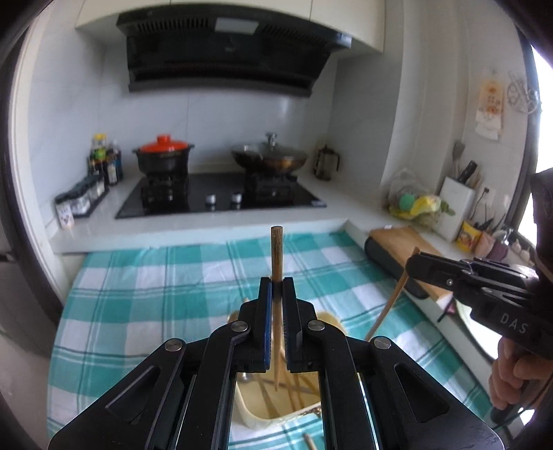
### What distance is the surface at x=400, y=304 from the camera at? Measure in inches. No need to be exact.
18 inches

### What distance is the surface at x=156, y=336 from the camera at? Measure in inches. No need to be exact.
13 inches

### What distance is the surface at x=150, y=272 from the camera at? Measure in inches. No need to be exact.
18 inches

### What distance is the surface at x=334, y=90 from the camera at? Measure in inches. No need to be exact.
40 inches

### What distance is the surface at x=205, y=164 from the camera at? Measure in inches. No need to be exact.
40 inches

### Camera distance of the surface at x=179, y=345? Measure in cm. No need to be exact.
7 centimeters

